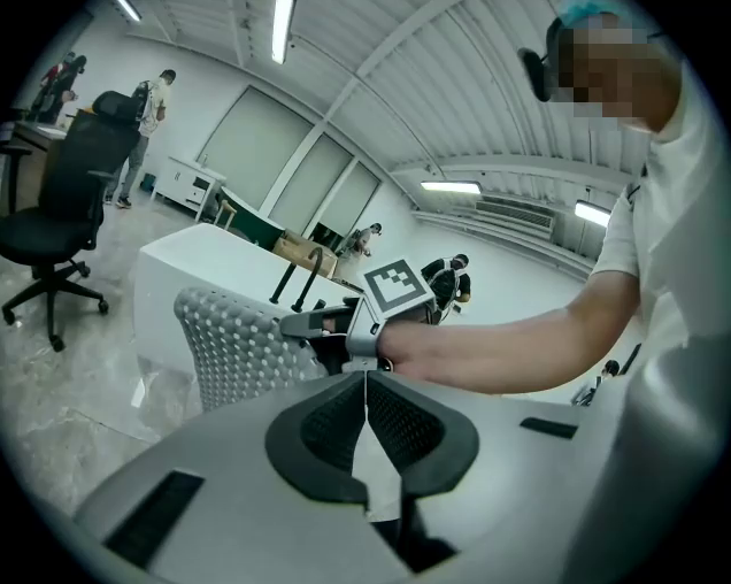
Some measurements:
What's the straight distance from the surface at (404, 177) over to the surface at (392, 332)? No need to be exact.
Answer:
14 ft
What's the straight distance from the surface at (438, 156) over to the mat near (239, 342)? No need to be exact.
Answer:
11 ft
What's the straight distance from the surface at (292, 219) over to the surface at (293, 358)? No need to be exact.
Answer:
12 ft
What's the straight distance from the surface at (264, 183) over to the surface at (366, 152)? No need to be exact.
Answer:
7 ft
